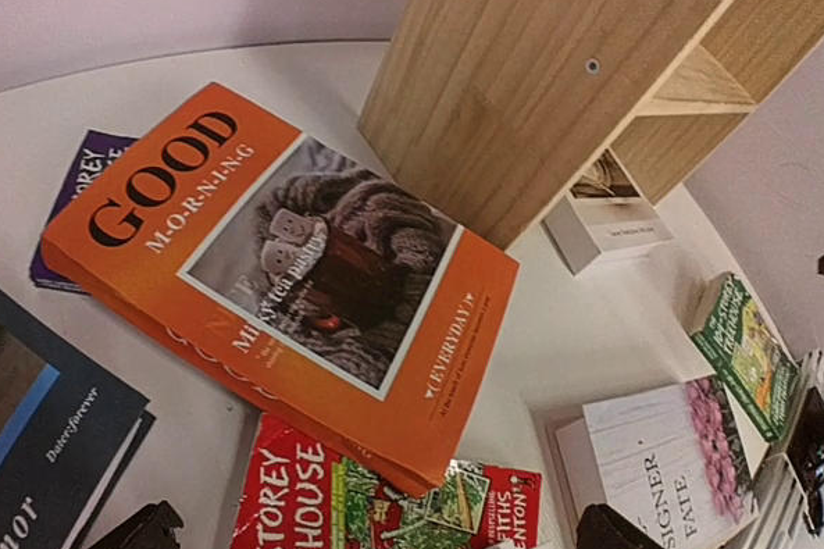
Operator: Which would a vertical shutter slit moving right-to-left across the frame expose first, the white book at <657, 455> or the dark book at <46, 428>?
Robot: The white book.
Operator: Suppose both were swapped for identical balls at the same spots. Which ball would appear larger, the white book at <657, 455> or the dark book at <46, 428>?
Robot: The dark book.
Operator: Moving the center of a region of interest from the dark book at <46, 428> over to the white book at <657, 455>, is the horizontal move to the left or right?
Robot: Right.
